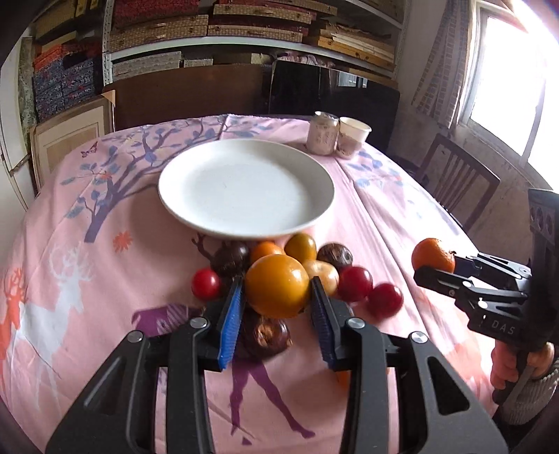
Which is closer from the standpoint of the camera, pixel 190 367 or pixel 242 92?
pixel 190 367

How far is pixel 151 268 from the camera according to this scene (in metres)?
0.208

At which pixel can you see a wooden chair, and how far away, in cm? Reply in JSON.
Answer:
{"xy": [457, 181], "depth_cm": 64.6}

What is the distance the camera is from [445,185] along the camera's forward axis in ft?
2.287

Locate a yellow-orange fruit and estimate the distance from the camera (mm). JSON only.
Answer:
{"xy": [276, 285], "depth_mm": 105}

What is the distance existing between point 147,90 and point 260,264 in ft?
3.963

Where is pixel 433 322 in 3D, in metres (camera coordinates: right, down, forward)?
(0.192, 0.113, 0.194)

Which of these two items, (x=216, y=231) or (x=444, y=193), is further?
(x=444, y=193)

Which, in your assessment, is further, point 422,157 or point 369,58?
point 422,157

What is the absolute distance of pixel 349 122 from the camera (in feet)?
1.433

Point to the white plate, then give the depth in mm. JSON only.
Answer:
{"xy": [244, 220], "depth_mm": 271}

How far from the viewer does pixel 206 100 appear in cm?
95.5

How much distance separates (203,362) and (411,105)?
1739mm

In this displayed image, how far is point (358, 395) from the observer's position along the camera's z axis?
0.042m

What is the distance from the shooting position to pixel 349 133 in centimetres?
41.2

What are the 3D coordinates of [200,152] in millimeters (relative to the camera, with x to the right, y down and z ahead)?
(-134, -136, 344)

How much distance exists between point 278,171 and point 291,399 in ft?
1.099

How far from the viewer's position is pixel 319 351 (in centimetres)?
17.3

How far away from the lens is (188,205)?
27.4 cm

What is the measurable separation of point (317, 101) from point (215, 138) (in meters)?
0.910
